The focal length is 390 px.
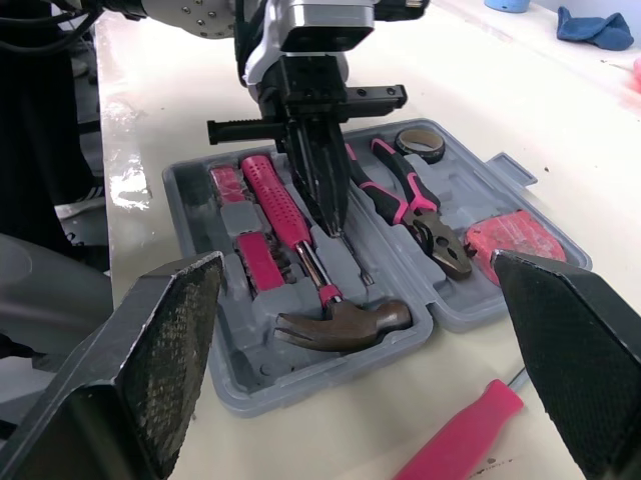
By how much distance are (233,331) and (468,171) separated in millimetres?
232

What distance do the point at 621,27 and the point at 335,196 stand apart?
690 millimetres

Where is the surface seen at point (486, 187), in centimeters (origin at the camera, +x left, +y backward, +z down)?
(-13.2, -31.3, -4.2)

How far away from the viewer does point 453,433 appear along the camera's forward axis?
7.13 inches

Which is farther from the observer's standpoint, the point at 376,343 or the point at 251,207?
the point at 251,207

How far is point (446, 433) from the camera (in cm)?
18.1

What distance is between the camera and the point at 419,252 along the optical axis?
0.251 meters

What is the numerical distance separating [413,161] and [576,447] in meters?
0.270

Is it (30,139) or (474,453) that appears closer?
(474,453)

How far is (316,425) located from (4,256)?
0.306 m

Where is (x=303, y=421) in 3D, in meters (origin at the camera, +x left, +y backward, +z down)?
(0.009, -0.191, 0.089)

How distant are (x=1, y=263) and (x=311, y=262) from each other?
27.1 centimetres

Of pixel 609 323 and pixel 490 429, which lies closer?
pixel 609 323

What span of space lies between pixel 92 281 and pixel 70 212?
0.764 metres

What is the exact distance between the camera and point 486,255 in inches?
9.76

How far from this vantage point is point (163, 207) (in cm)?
29.5

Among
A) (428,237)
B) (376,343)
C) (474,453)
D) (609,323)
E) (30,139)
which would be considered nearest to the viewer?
(609,323)

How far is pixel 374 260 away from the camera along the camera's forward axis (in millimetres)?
247

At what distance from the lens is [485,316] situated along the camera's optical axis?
0.218m

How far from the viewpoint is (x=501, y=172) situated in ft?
1.078

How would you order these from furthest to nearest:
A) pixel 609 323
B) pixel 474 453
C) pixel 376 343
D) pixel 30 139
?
pixel 30 139, pixel 376 343, pixel 474 453, pixel 609 323

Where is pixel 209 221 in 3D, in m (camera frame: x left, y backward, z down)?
(0.076, -0.266, -0.013)

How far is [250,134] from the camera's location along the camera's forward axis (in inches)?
9.50
